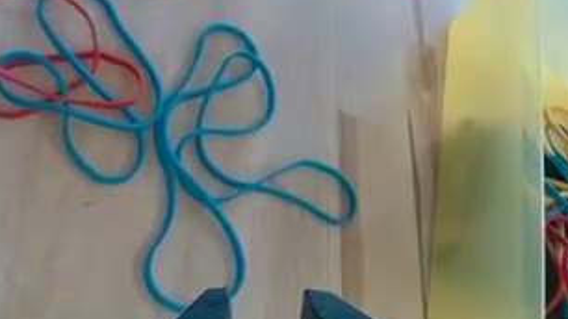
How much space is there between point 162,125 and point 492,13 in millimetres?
188

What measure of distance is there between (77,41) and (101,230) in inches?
3.17

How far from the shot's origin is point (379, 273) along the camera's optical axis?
270mm

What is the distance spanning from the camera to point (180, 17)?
27.5 cm

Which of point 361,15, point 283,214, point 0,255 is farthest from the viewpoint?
point 361,15

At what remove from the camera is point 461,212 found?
0.283 metres

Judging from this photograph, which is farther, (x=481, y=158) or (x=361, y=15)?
(x=361, y=15)

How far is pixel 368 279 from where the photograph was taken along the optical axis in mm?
266

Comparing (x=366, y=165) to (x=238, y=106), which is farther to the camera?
(x=366, y=165)

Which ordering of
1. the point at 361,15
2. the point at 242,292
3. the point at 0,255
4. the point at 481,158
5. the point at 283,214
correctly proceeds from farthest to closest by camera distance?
the point at 361,15
the point at 481,158
the point at 283,214
the point at 242,292
the point at 0,255

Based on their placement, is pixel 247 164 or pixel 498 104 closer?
pixel 247 164

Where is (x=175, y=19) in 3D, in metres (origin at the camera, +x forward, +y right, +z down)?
(0.273, -0.049, -0.062)

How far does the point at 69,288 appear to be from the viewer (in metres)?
0.199

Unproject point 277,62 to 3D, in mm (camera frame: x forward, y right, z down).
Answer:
(293, -4, -45)

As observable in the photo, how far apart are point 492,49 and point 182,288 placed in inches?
7.75

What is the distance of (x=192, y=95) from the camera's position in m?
0.258

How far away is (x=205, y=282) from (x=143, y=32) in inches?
4.38

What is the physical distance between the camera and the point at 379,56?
0.332m

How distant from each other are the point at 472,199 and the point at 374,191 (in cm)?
4.3

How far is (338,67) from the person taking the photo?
0.313 meters

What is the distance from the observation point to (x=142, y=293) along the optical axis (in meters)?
0.212

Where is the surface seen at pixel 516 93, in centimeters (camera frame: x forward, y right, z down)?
(28.2, 10.1, -2.8)

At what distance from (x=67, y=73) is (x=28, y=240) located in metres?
0.070
